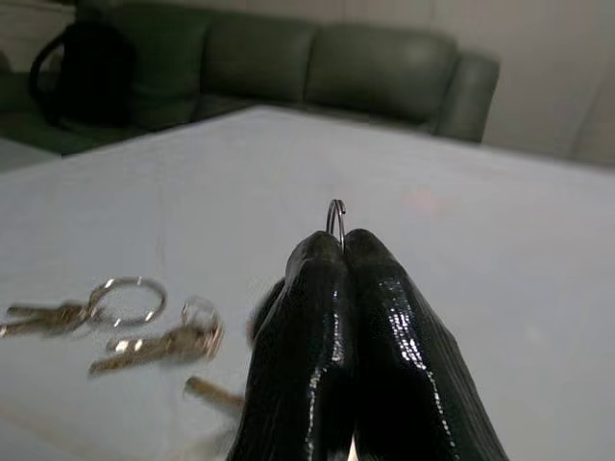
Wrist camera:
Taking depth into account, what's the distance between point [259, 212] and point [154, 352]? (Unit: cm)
18.6 centimeters.
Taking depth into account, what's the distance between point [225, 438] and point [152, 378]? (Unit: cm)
4.8 centimeters.
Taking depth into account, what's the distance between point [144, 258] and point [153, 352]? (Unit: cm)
9.1 centimeters.
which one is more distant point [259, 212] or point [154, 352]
Point [259, 212].
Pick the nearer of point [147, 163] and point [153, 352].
Point [153, 352].
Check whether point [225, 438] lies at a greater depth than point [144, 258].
No.
